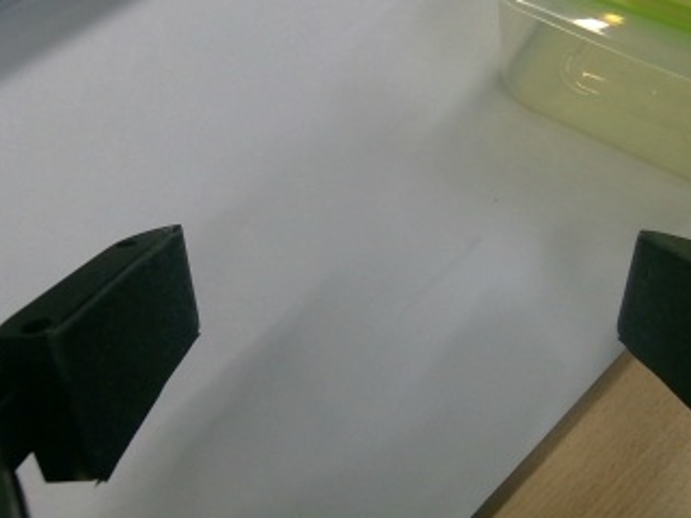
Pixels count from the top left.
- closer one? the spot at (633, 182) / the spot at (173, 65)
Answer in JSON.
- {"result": "spot at (633, 182)"}
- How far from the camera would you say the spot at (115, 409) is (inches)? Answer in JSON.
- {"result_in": 3.0}
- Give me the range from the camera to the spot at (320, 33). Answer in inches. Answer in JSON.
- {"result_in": 6.6}
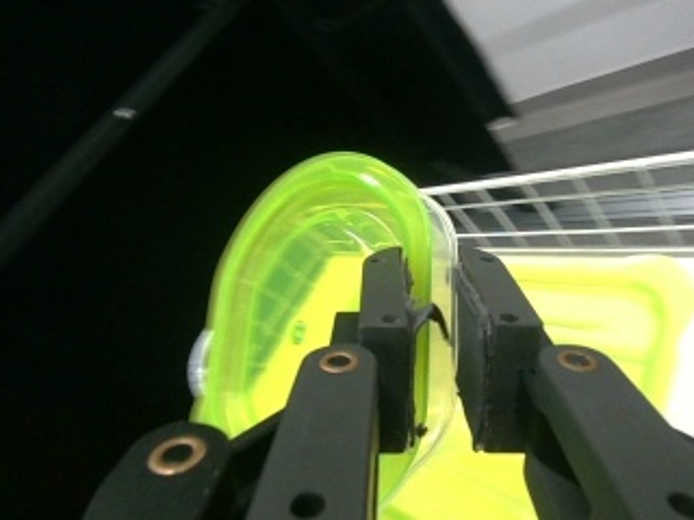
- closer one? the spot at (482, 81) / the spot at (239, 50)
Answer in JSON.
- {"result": "spot at (239, 50)"}
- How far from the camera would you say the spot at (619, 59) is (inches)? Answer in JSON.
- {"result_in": 56.1}
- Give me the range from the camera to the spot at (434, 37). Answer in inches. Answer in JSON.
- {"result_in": 48.4}
